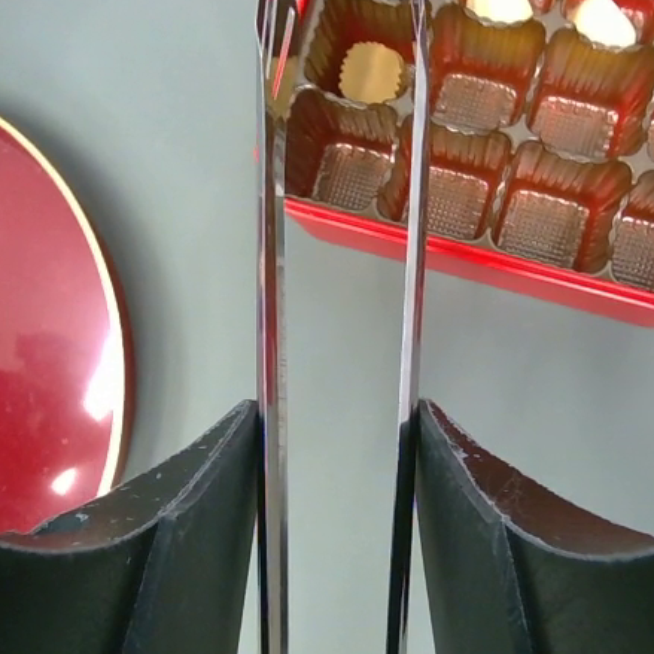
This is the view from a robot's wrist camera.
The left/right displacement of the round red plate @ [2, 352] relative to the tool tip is seventeen centimetres left.
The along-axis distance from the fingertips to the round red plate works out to ten centimetres.
